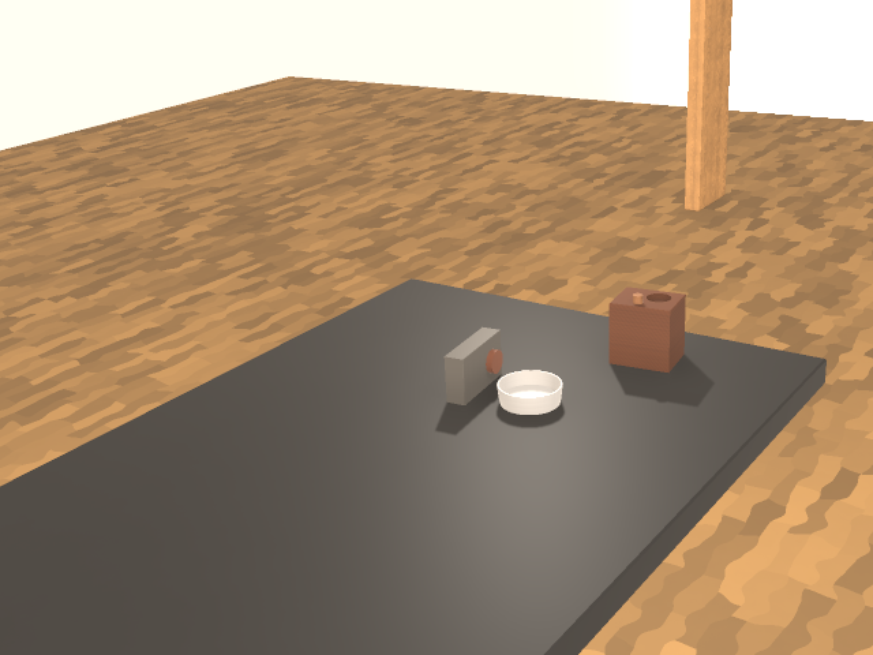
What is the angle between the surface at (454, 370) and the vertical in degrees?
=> 0
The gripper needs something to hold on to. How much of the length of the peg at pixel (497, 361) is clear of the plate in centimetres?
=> 0.7
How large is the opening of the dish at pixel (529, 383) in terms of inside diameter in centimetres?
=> 6.1
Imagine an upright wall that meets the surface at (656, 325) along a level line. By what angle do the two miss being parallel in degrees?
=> 0
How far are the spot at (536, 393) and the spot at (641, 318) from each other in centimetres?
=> 13.7
